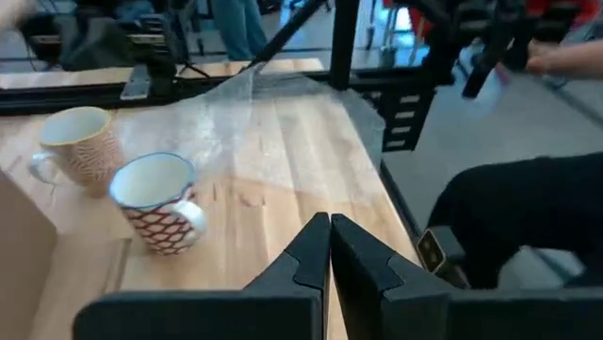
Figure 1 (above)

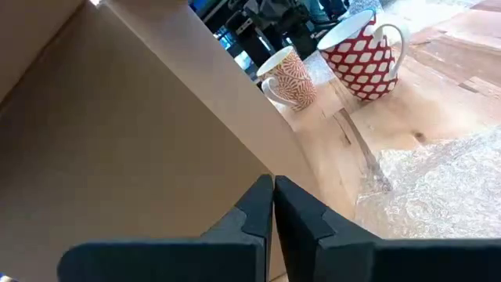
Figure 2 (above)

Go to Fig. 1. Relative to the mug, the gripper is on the right.
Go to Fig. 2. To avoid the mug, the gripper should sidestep left.
